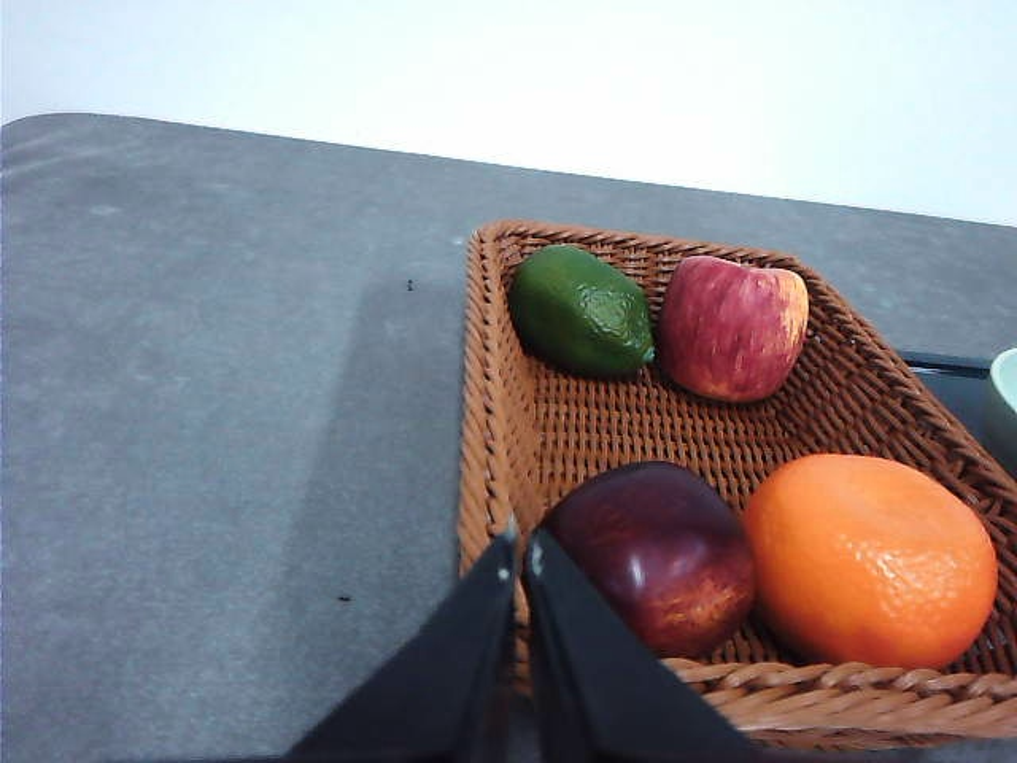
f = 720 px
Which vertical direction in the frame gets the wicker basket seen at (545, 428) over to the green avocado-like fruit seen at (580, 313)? up
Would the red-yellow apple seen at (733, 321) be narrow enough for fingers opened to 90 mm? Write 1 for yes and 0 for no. 1
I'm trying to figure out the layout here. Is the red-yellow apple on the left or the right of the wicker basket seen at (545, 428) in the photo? right
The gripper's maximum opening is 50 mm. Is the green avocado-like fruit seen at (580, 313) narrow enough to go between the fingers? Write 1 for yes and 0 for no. 0
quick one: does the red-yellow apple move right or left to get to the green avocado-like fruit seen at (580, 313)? left
